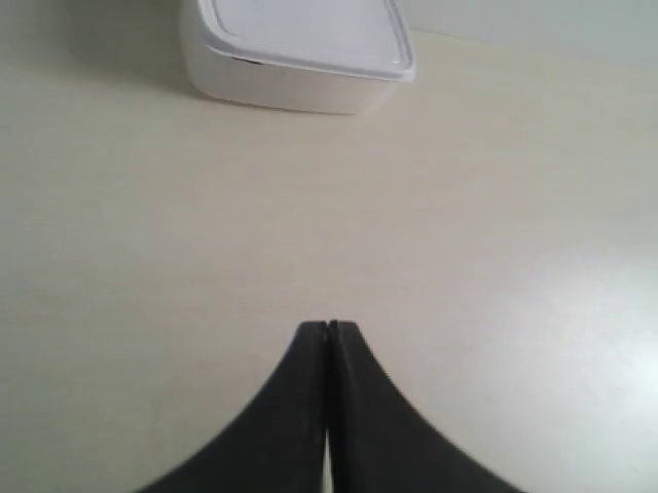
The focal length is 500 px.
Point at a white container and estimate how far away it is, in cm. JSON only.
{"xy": [304, 55], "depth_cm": 38.1}
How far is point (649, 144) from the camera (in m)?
0.687
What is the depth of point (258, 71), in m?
0.373
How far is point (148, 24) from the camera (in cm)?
41.3
